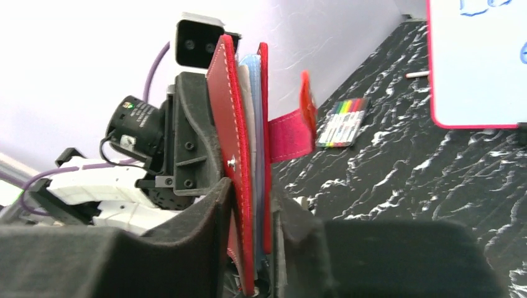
Tell me the gap between the fingertips and the red card holder @ [222, 74]. Use mm.
=> Roughly 60 mm.
